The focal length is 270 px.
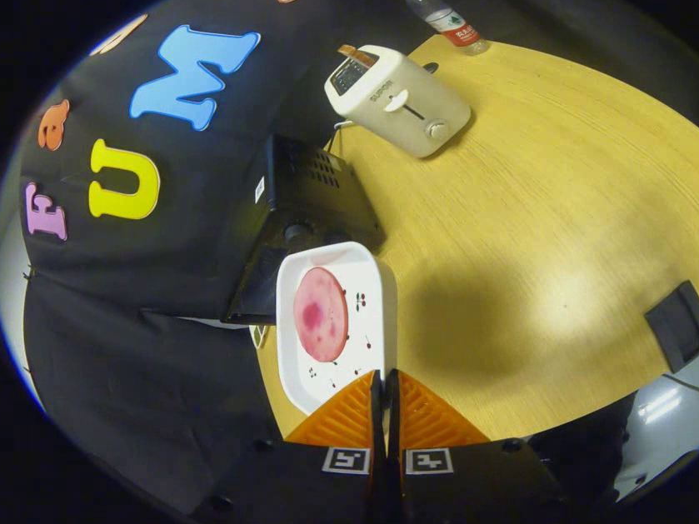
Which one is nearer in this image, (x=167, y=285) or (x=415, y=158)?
(x=415, y=158)

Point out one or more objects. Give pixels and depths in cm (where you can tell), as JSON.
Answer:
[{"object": "black toaster oven", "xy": [310, 189], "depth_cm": 36.1}, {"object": "wooden table", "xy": [561, 208], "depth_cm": 21.1}, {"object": "white rectangular plate", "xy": [366, 353]}, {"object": "water bottle", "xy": [450, 22]}, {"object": "white pop-up toaster", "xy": [399, 102], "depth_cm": 25.2}, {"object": "small black box", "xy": [680, 325]}]

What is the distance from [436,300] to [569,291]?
170 millimetres

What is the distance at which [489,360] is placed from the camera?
0.792 ft

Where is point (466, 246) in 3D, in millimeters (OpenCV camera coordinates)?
(142, -23, 307)

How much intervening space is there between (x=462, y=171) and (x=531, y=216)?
0.432ft

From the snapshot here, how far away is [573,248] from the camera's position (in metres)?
0.19

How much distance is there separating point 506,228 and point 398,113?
0.671 feet

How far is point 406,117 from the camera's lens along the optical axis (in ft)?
0.91

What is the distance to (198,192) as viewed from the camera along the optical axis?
71.0cm

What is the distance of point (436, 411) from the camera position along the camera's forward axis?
9.4 centimetres

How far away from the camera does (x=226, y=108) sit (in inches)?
20.91

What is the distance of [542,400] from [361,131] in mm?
672

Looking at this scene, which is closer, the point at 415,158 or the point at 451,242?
the point at 451,242

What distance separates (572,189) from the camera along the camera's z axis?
0.20 metres

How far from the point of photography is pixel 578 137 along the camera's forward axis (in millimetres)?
192

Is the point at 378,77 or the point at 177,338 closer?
the point at 378,77

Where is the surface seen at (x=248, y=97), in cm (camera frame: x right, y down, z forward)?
(-28.4, -47.7, 52.3)
